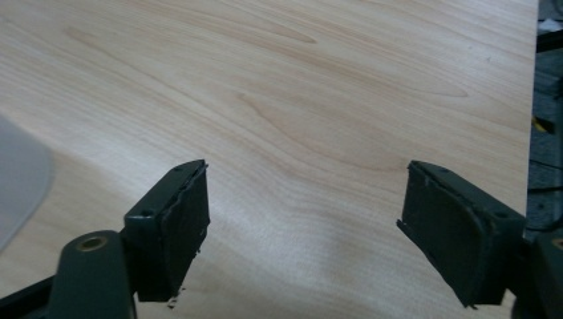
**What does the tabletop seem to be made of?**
Wood or wood-look laminate

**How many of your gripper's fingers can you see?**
You can see two gripper fingers.

**Need to know how much deeper the spot at pixel (x=242, y=27) is than the spot at pixel (x=161, y=110). Measure in inches.**
1.1 inches more distance.

**Tell me the distance from the viewpoint to the spot located at (x=20, y=185). Measure in inches.**
That's 5.3 inches.

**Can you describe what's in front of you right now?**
Your dark gripper fingers are open above a pale surface with a wood-grain pattern, and the area between them is empty. Part of a smooth, pale grey object with a rounded corner shows at the left edge. Past the table's edge on the right, there is a dark area with what look like cables.

